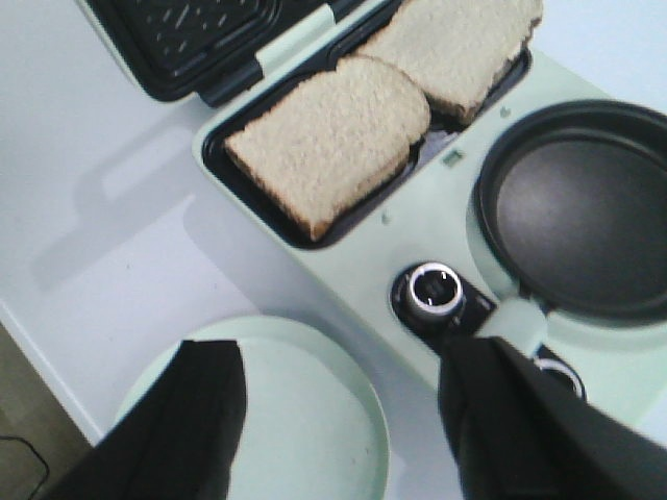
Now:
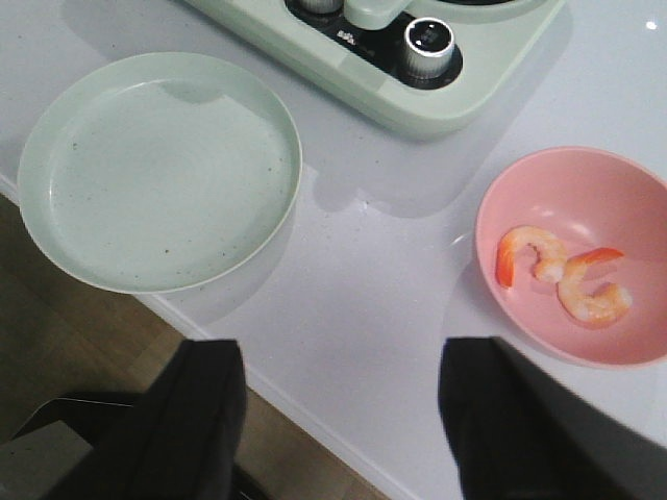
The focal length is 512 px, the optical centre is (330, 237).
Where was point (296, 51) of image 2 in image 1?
[398, 355]
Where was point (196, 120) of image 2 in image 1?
[286, 387]
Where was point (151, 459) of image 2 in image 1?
on the gripper
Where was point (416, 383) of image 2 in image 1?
out of view
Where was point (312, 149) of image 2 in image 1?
[402, 439]
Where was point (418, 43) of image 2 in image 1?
hidden
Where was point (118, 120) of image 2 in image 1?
hidden
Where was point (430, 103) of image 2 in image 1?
hidden
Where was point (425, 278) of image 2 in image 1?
out of view
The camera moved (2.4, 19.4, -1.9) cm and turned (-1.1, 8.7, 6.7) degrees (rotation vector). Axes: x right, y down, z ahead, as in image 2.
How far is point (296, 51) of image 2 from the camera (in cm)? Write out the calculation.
In image 1: (398, 355)
Lens distortion: small
Without the rotation = (398, 355) rotated by (1.1, -8.7, -6.7) degrees = (332, 339)
Disparity in y = 339 - 51 = 288 px
Pixels from centre = 339 - 237 = 102 px
Depth = (focal length * move down - pixels from centre * move ahead) / disparity = (512 * 19.4 - 102 * (-1.9)) / 288 = (9932.8 - (-193.8)) / 288 = 10126.6 / 288 = 35.2 cm
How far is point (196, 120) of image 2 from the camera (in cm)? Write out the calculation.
In image 1: (286, 387)
Lens distortion: small
Without the rotation = (286, 387) rotated by (1.1, -8.7, -6.7) degrees = (224, 388)
Disparity in y = 388 - 120 = 268 px
Pixels from centre = 388 - 237 = 151 px
Depth = (focal length * move down - pixels from centre * move ahead) / disparity = (512 * 19.4 - 151 * (-1.9)) / 268 = (9932.8 - (-286.9)) / 268 = 10219.7 / 268 = 38.1 cm
